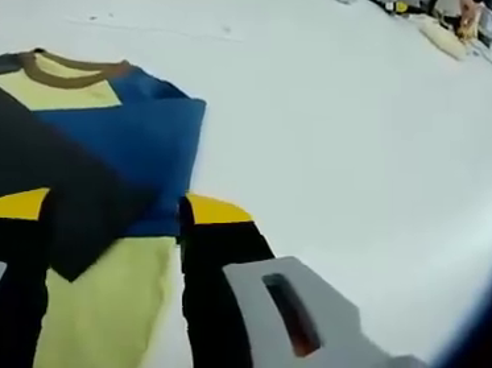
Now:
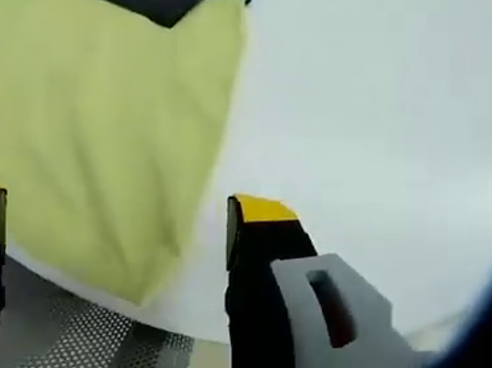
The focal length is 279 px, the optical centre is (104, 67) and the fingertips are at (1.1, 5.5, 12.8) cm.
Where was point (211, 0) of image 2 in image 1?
[130, 242]
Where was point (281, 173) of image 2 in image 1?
out of view
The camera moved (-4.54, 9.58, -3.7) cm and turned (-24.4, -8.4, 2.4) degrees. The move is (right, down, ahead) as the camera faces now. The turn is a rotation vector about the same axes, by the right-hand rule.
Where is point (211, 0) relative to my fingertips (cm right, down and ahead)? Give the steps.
Same point in image 1: (130, 242)
Lens distortion: too large to triangulate
Estimated depth ≈ 22.0 cm
Right of the camera ≈ 9.1 cm
Down from the camera ≈ -5.7 cm
From the fingertips = (right, down, depth) - fingertips = (9.1, -5.7, 22.0) - (1.1, 5.5, 12.8) = (8.0, -11.2, 9.2) cm
Would the fingertips close on that exact spot? no
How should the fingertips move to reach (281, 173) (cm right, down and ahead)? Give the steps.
Same point in image 1: out of view, so can't triangulate
Estimated depth ≈ 14.0 cm
Right of the camera ≈ 11.1 cm
Down from the camera ≈ 6.6 cm
From the fingertips = (right, down, depth) - fingertips = (11.1, 6.6, 14.0) - (1.1, 5.5, 12.8) = (10.0, 1.1, 1.2) cm
Would the fingertips close on that exact spot? no
